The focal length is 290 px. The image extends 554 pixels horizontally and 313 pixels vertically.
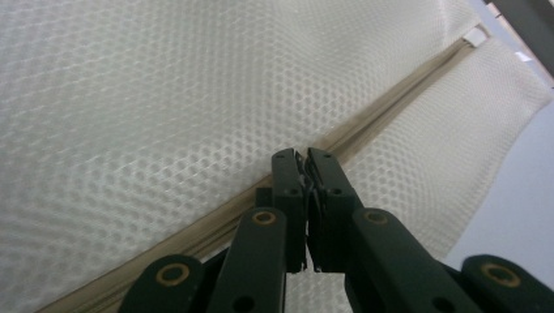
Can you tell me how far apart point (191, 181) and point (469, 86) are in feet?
0.66

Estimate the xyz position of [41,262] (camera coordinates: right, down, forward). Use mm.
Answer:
(-55, 25, 65)

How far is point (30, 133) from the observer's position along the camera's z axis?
73 mm

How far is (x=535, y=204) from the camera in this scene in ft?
0.63

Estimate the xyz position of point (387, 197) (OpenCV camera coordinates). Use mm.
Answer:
(44, 16, 111)

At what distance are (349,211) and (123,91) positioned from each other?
7.6cm

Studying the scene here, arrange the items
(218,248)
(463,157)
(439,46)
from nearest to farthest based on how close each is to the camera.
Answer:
1. (218,248)
2. (463,157)
3. (439,46)

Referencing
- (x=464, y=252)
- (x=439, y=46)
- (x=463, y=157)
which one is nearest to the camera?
(x=464, y=252)

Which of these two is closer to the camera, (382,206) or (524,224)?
(382,206)

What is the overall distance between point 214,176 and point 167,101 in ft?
0.10

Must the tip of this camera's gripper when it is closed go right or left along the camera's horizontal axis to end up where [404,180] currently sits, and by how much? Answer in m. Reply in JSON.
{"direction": "right", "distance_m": 0.045}

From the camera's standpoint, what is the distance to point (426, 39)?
19.2 centimetres

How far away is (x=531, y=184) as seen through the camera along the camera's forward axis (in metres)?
0.20

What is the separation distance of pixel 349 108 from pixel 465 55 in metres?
0.15

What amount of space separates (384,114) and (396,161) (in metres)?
0.03

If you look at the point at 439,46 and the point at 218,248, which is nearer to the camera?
the point at 218,248

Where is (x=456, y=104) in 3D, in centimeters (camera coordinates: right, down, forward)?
(11.6, -3.3, 18.2)

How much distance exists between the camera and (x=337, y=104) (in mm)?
121

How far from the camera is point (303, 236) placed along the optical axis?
2.93 inches

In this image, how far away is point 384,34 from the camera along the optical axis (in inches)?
6.80

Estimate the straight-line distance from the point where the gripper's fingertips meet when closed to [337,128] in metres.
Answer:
0.03

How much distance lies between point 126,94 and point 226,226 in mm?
51

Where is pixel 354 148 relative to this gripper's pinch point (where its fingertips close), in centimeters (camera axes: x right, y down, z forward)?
(2.4, -1.0, 0.5)

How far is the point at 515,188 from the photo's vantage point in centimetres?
18.8

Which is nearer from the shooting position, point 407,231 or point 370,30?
point 407,231

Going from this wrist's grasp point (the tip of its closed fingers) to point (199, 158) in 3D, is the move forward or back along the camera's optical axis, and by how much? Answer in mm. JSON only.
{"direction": "back", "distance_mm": 26}

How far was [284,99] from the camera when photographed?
107 millimetres
